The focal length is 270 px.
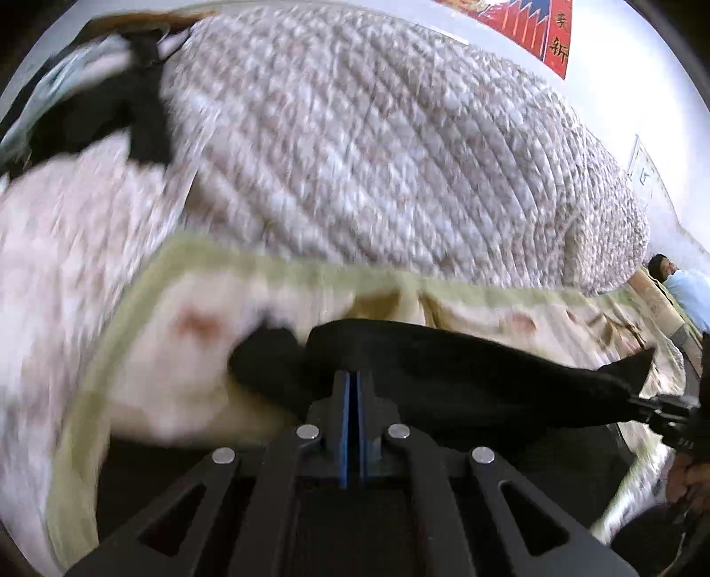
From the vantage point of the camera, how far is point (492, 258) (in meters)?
0.508

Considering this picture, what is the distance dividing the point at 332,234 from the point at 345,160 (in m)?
0.120

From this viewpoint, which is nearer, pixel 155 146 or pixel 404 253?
pixel 155 146

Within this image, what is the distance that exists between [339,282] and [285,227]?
0.123 metres

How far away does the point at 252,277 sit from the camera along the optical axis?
1.129 feet

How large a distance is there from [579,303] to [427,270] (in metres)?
0.432

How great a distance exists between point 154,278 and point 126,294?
0.146ft

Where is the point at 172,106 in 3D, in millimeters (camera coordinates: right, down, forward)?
(-269, -298, 260)

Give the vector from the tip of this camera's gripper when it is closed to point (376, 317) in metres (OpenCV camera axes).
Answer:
(0.033, -0.018, 0.212)

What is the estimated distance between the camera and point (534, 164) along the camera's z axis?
36.9 centimetres

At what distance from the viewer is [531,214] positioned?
0.422 metres

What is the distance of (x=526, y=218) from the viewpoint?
1.408 ft

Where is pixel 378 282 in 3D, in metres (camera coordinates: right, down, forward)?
(0.041, -0.032, 0.399)

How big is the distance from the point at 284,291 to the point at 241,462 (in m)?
0.292

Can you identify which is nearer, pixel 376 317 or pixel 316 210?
pixel 376 317

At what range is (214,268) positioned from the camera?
32.7 cm

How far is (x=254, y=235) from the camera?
1.329 ft

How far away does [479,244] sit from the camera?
46.5 centimetres

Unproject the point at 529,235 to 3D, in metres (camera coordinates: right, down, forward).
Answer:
(0.386, -0.150, 0.483)

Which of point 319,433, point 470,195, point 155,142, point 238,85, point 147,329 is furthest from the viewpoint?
point 470,195

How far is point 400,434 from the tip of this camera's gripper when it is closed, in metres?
0.060

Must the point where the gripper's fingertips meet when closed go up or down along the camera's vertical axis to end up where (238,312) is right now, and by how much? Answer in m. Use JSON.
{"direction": "up", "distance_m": 0.025}

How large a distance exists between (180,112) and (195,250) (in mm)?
219

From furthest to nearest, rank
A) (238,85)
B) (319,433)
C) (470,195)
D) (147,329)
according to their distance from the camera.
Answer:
1. (470,195)
2. (238,85)
3. (147,329)
4. (319,433)

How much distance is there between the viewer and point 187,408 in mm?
183

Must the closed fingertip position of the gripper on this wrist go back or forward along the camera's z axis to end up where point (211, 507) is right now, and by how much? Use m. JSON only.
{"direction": "back", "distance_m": 0.087}

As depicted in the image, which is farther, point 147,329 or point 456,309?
point 456,309
